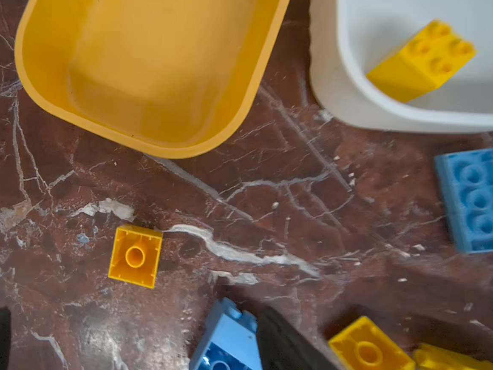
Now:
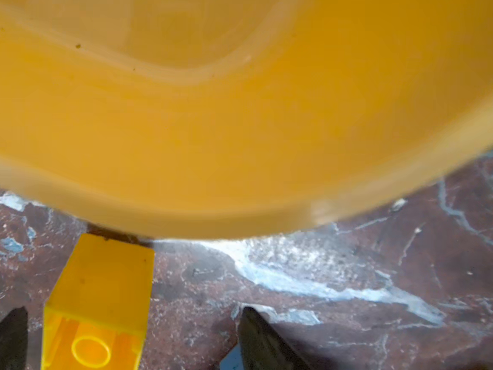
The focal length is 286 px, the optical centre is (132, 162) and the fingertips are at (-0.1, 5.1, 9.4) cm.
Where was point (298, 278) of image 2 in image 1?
[239, 251]
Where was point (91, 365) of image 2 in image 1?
[134, 266]
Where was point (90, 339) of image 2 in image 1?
[135, 248]
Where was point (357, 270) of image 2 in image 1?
[267, 243]
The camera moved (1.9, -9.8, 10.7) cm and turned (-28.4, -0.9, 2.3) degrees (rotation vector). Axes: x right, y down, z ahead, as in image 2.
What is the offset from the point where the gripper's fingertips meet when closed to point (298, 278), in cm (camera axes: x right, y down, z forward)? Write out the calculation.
In image 1: (239, 251)
Lens distortion: small
Corrected for the turn = (239, 251) rotated by (28.4, 0.9, -2.3) degrees = (242, 102)
Shift in y = 102 − 278 = -176 px
Pixels from centre = 102 − 162 = -60 px
Depth = (focal length × move down − pixels from centre × move ahead) ÷ shift = (286 × (-9.8) − (-60) × 10.7) ÷ (-176) = (-2802.8 − (-642)) ÷ (-176) = -2160.8 ÷ (-176) = 12.3 cm
Right of the camera ≈ 7.2 cm
Down from the camera ≈ 4.7 cm
Offset = (right, down, depth) − fingertips = (7.2, 4.7, 12.3) − (-0.1, 5.1, 9.4) = (7.3, -0.4, 2.9) cm
Would the fingertips close on that exact spot? no
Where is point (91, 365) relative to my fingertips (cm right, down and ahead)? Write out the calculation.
In image 1: (134, 266)
Lens distortion: small
Corrected for the turn = (134, 266) rotated by (28.4, 0.9, -2.3) degrees = (140, 119)
Shift in y = 119 − 365 = -246 px
Pixels from centre = 119 − 162 = -43 px
Depth = (focal length × move down − pixels from centre × move ahead) ÷ shift = (286 × (-9.8) − (-43) × 10.7) ÷ (-246) = (-2802.8 − (-460.1)) ÷ (-246) = -2342.7 ÷ (-246) = 9.5 cm
Right of the camera ≈ -1.4 cm
Down from the camera ≈ 6.3 cm
Offset = (right, down, depth) − fingertips = (-1.4, 6.3, 9.5) − (-0.1, 5.1, 9.4) = (-1.3, 1.2, 0.1) cm
Would the fingertips close on that exact spot? maybe
